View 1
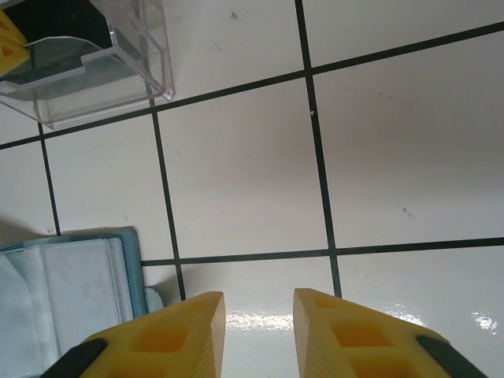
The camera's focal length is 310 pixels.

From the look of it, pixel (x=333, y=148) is 16.9 centimetres from the camera.
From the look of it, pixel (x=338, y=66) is 16.5 centimetres from the camera.
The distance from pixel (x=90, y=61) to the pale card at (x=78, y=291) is 15.7 centimetres.
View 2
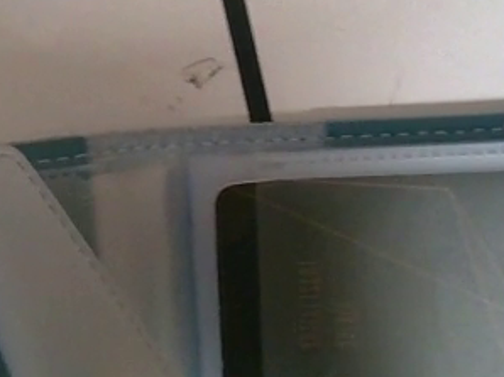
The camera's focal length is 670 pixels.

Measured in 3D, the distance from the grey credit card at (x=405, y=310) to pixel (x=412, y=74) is 3.9 centimetres.
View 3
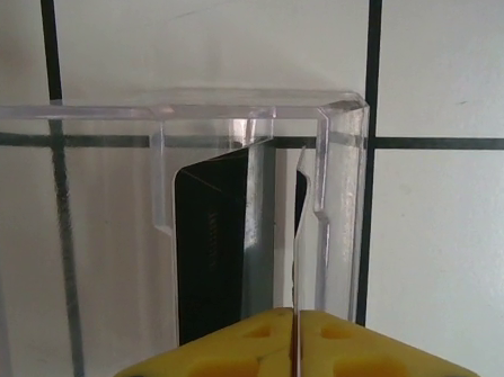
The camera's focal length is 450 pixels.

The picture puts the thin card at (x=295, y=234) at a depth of 14.5 centimetres.
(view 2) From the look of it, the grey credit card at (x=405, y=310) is 11.1 centimetres from the camera.
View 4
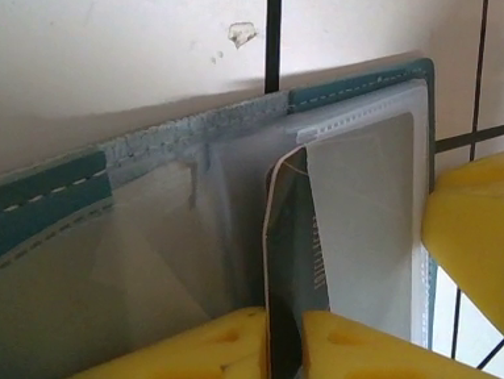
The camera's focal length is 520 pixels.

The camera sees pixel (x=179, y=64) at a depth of 8.3 centimetres.
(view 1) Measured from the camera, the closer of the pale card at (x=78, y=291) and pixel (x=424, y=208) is pixel (x=424, y=208).
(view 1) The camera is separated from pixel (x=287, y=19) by 17.0 centimetres.
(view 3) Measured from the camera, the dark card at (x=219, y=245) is 10.7 centimetres away.
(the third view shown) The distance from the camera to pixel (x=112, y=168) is 14.9 centimetres.
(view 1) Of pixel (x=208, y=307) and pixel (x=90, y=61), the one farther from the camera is pixel (x=90, y=61).
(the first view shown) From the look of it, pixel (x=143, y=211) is 20.9 centimetres from the camera.
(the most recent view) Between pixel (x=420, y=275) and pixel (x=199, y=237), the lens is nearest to pixel (x=199, y=237).
